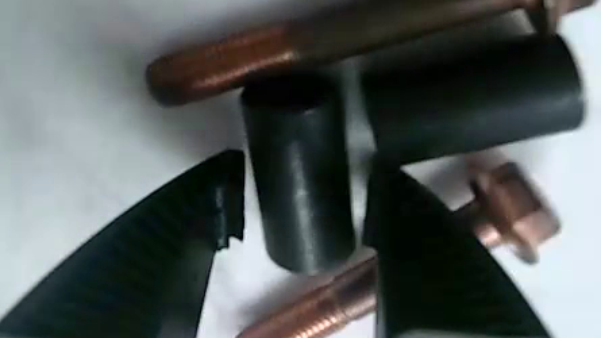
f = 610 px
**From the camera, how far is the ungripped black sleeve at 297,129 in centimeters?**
Approx. 10.3cm.

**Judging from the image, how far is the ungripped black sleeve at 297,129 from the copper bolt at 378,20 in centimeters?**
Approx. 2.3cm.

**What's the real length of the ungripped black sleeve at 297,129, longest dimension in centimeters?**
Approx. 3.8cm.

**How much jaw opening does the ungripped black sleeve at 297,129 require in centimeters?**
Approx. 1.7cm.

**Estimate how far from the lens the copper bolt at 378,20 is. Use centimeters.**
Approx. 10.2cm.

